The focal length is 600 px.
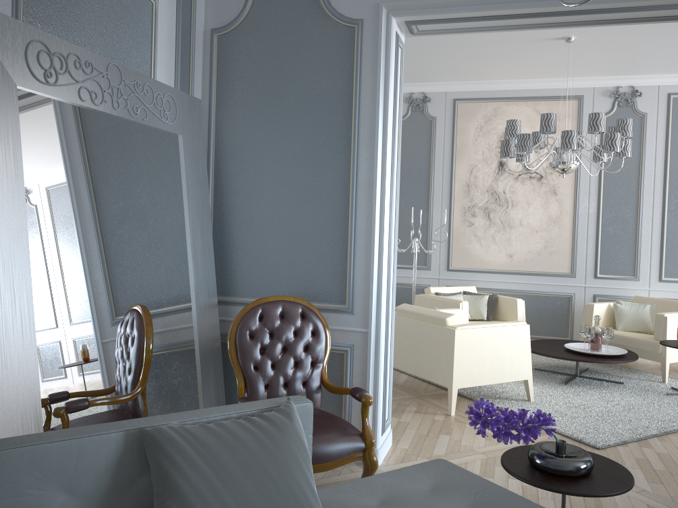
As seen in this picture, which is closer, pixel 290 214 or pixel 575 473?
pixel 575 473

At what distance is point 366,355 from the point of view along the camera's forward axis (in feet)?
9.67

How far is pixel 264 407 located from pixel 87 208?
109 cm

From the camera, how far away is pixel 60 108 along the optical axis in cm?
209

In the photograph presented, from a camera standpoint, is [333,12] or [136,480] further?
[333,12]

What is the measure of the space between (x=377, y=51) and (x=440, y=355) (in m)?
2.00

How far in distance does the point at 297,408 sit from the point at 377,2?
6.79 feet

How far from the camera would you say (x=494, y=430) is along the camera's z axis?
75.6 inches

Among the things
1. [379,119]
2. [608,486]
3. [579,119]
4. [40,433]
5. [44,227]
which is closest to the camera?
[40,433]

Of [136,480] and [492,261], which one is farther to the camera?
[492,261]

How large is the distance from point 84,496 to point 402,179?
18.0 ft

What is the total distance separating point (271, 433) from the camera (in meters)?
1.49

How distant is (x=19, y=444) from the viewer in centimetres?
128

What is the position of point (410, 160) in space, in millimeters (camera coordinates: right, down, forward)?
(776, -1023, 6504)

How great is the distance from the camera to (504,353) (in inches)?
158

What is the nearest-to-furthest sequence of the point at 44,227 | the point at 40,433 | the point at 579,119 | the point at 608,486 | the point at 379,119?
the point at 40,433 → the point at 608,486 → the point at 44,227 → the point at 379,119 → the point at 579,119

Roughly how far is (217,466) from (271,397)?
4.40 feet

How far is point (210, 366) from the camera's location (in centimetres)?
294

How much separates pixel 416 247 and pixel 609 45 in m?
2.46

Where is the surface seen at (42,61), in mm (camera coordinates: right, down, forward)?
(-992, -645, 1998)

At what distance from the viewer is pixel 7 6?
192 cm

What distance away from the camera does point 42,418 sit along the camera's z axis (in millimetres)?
1899

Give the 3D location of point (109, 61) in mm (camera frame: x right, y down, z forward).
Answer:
(-898, -757, 2336)
